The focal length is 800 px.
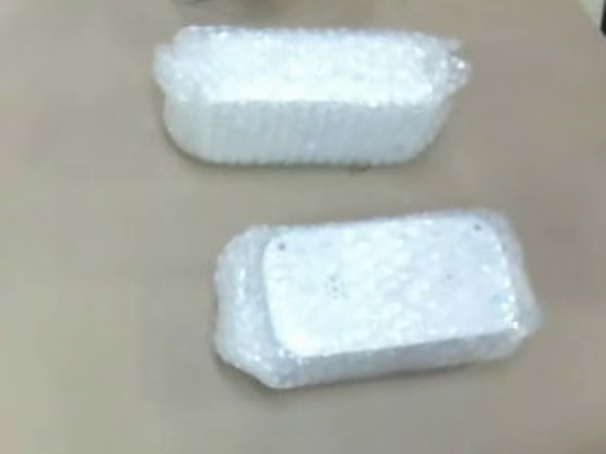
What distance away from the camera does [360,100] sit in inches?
17.30

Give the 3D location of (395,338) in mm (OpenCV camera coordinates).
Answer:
(48, 56, 406)

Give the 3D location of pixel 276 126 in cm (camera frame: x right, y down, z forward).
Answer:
(-1.4, -5.7, 45.4)

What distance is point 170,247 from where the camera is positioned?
1.535ft

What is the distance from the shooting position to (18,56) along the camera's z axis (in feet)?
1.69

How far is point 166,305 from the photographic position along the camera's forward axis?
45.2 centimetres

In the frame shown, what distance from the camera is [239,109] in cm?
43.6

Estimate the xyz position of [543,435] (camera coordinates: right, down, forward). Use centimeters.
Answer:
(14.5, 12.0, 45.0)

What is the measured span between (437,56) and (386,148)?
0.07 m

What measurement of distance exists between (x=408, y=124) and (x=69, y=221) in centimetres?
20.9

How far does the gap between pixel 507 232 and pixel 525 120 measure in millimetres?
127

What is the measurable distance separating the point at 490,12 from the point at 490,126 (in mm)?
106

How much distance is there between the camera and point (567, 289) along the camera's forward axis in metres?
0.49

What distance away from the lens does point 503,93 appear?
55.0 centimetres

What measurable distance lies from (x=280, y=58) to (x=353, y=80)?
42 mm

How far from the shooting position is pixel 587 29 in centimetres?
59.1

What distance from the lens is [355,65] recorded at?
44.7 cm

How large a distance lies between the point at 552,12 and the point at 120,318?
1.316 feet
